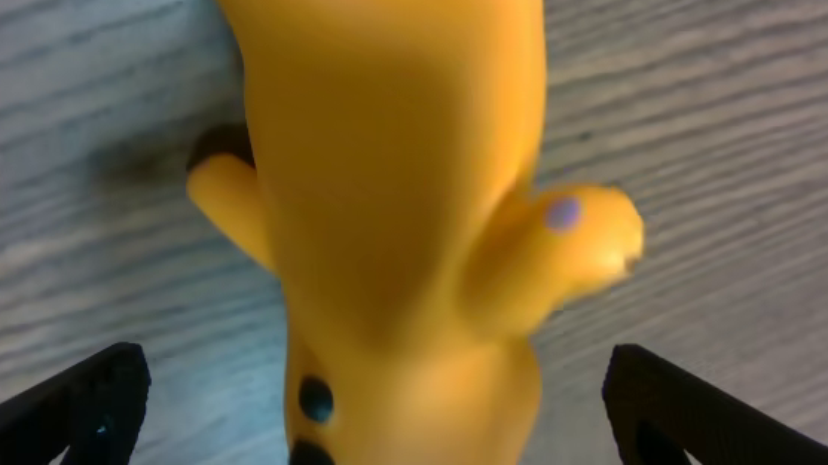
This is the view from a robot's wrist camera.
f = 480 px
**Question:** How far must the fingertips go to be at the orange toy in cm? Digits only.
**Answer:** 2.9

